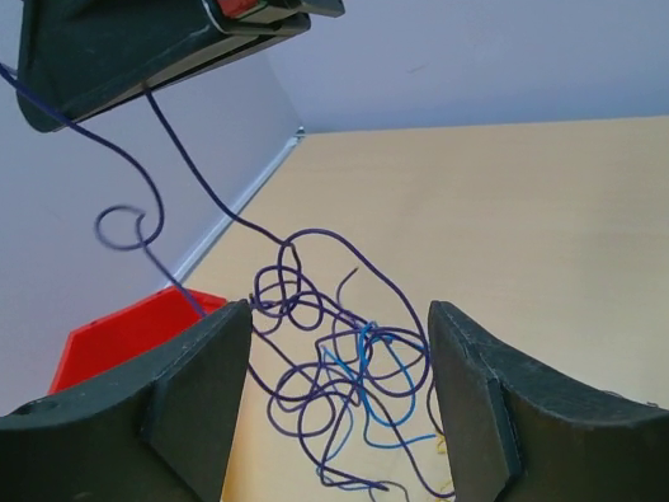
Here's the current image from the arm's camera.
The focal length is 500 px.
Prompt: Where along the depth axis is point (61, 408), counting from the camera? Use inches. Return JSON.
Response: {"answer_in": 2.9}

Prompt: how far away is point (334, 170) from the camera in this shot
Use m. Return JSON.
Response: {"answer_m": 0.753}

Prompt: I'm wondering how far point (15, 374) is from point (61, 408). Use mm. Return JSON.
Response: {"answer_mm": 606}

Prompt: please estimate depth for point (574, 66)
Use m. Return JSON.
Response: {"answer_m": 0.588}

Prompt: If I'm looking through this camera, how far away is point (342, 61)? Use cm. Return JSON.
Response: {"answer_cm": 75.9}

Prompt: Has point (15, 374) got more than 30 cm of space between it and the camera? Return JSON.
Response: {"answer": true}

